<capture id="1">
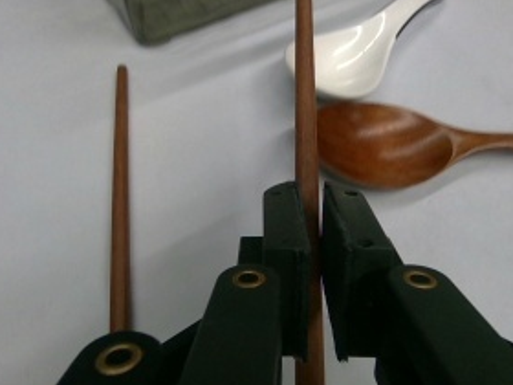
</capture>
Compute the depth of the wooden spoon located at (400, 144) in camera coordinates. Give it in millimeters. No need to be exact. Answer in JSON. {"estimate_mm": 167}
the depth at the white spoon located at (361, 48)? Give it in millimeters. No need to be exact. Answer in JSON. {"estimate_mm": 192}
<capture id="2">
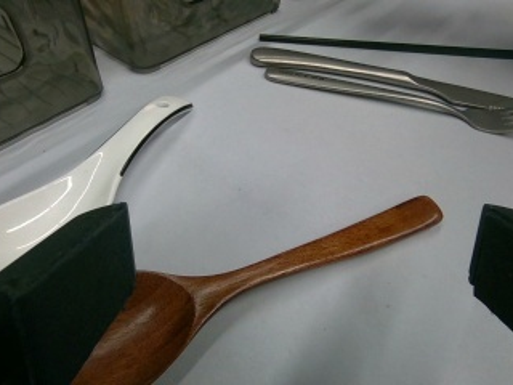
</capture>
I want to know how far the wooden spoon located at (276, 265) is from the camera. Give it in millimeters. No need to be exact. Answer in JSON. {"estimate_mm": 134}
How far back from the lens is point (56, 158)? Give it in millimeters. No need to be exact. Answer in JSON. {"estimate_mm": 168}
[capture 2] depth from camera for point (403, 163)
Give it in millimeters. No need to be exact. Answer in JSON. {"estimate_mm": 190}
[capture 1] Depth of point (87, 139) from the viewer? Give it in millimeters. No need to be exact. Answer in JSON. {"estimate_mm": 174}
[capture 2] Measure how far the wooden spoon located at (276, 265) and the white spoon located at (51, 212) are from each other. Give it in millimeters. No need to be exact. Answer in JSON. {"estimate_mm": 89}
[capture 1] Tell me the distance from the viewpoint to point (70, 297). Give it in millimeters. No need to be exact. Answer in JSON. {"estimate_mm": 143}
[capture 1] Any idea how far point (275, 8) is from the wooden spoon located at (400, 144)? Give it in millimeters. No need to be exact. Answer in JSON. {"estimate_mm": 109}
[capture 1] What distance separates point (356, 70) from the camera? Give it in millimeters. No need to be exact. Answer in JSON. {"estimate_mm": 185}
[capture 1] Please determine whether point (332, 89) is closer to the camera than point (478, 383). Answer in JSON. {"estimate": false}
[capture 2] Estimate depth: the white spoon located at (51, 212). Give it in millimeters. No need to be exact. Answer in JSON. {"estimate_mm": 137}
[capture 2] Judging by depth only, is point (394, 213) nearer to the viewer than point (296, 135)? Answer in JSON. {"estimate": true}
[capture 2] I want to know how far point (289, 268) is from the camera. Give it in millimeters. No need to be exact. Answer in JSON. {"estimate_mm": 134}
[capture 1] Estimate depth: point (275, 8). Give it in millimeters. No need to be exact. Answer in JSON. {"estimate_mm": 219}
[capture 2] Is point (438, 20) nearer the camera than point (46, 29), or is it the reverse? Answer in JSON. {"estimate": "point (46, 29)"}
